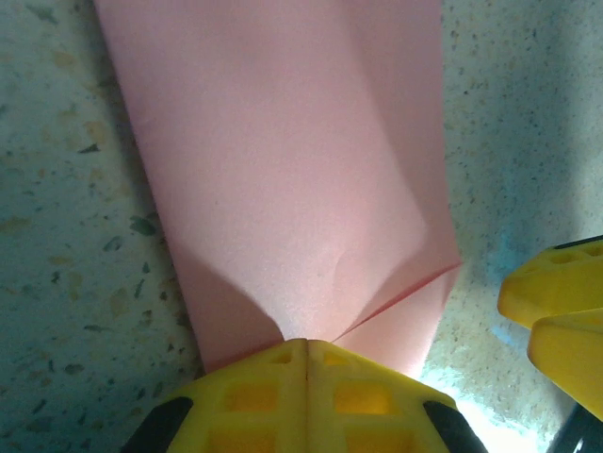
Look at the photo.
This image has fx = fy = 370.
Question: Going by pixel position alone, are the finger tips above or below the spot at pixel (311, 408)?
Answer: The finger tips appear above the spot at pixel (311, 408) in the photo.

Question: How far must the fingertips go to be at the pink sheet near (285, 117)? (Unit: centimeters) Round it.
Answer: The separation between the fingertips and the pink sheet near (285, 117) measures 6 cm.

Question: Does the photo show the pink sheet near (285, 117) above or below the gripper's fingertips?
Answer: The pink sheet near (285, 117) appears above the gripper's fingertips in the photo.

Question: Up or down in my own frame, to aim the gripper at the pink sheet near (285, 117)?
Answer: In the tool frame, the vertical direction toward the pink sheet near (285, 117) is up.

